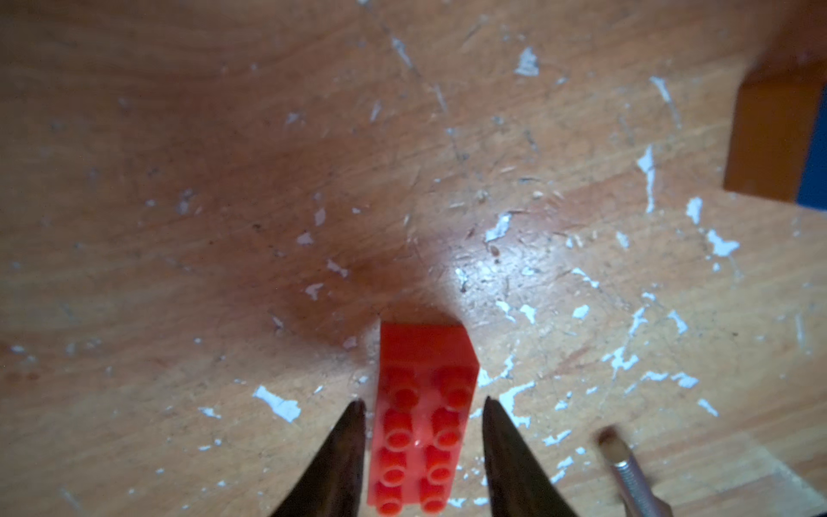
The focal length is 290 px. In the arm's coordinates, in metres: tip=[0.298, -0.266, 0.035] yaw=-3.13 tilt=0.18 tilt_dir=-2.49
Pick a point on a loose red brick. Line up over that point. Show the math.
Loose red brick: at (425, 416)
Spot straight below the gripper: (418, 413)
Gap right in the image ≈ 0.001 m
Gap up in the image ≈ 0.004 m
Image right, in the arm's axes = (cos(yaw), sin(yaw)) = (cos(-3.13), sin(-3.13)) = (-1.000, -0.012)
Image up, in the arm's axes = (-sin(yaw), cos(yaw)) = (0.012, -1.000)
Move = gap right * image right + gap up * image up = 0.001 * (-1.000, -0.012) + 0.004 * (0.012, -1.000) = (-0.001, -0.004) m
Goal = tip + move = (0.298, -0.266) + (-0.001, -0.004) = (0.297, -0.270) m
Length of the move = sqrt((-0.001)^2 + (-0.004)^2) = 0.004 m
Already lined up (within 0.02 m)? 0.004 < 0.02, so yes
